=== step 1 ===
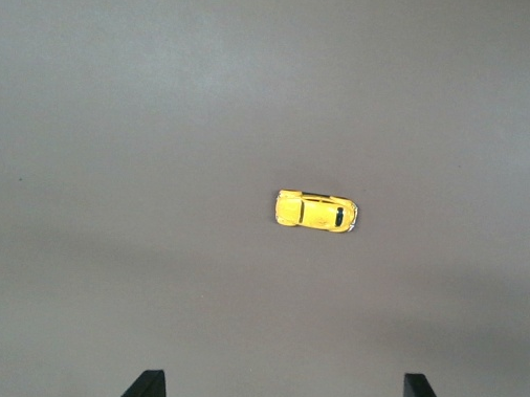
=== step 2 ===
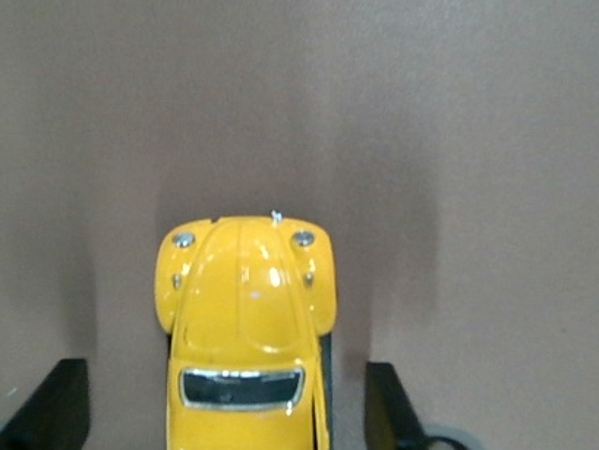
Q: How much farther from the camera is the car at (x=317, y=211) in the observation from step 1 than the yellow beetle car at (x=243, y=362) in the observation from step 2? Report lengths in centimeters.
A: 39.5 centimeters
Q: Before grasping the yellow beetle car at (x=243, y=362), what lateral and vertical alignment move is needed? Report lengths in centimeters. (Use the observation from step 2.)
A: right by 0.5 centimeters, up by 2.1 centimeters
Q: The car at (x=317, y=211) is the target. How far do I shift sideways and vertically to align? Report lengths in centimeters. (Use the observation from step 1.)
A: right by 1.8 centimeters, up by 4.7 centimeters
